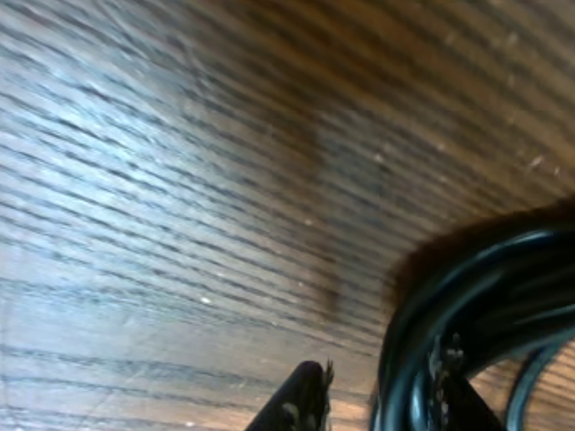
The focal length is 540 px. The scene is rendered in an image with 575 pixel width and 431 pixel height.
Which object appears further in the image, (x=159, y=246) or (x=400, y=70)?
(x=159, y=246)

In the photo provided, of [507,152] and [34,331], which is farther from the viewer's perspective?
[34,331]

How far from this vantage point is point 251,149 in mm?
81

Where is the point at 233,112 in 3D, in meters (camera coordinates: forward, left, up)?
(0.077, 0.007, 0.014)

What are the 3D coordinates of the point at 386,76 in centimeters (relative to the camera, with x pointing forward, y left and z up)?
(7.3, -1.4, 1.9)

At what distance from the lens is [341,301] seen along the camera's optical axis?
10.2 cm

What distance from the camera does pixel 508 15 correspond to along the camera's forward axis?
0.219ft

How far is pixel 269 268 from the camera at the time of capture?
0.096 metres

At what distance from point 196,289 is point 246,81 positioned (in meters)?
0.042

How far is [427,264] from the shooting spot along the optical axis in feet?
0.315

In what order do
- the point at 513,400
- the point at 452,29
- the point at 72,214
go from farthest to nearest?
the point at 513,400 > the point at 72,214 > the point at 452,29

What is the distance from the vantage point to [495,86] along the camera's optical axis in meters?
0.073

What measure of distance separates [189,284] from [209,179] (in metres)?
0.023

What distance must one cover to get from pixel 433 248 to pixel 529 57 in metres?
0.037

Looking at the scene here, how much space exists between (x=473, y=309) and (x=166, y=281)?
0.055m

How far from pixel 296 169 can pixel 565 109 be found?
0.042 m

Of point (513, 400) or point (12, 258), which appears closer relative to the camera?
point (12, 258)

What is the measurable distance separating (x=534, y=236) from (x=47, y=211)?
7.8cm

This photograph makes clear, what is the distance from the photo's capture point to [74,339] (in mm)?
109

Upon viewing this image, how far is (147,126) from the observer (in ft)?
0.259

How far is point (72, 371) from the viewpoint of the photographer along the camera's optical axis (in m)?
0.115

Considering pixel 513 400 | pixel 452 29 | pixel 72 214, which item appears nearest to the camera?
pixel 452 29

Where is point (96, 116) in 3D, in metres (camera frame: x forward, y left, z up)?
(0.078, 0.025, 0.014)
